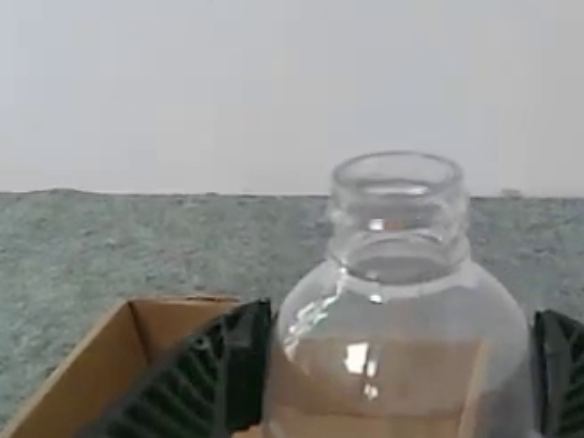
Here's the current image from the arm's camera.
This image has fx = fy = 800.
Work out how far the surface at (29, 95) is from the camera's viewpoint. Use cm.
55 cm

What is the depth value of the surface at (157, 223)? Use cm.
53 cm

How far is the surface at (193, 34) from me, looking through this camera? Use cm.
50 cm

